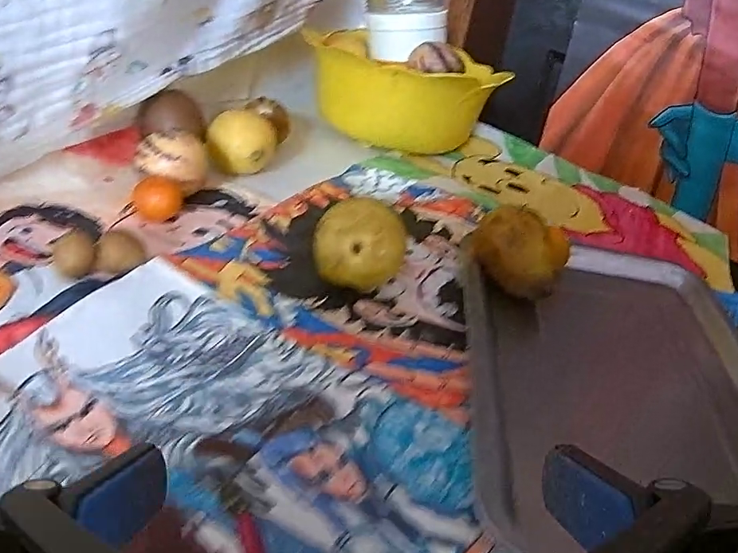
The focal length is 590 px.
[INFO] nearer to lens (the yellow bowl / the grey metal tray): grey metal tray
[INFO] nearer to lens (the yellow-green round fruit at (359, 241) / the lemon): yellow-green round fruit
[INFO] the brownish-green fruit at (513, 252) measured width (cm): 6
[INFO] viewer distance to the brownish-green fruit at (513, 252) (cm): 36
